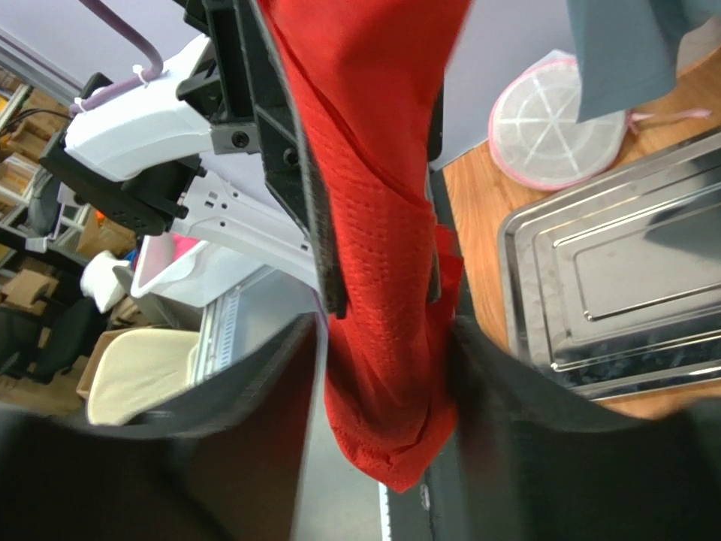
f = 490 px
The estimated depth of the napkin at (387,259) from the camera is 8.6 centimeters.
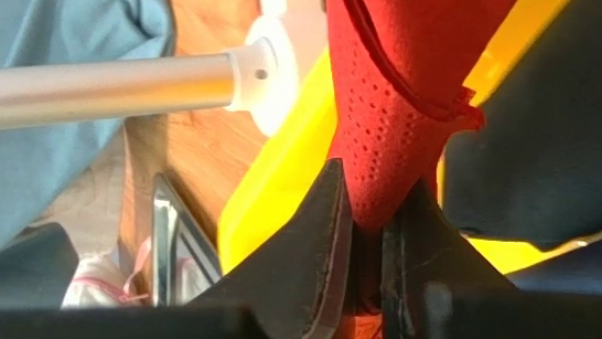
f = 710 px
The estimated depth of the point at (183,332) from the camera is 3.5 centimeters.
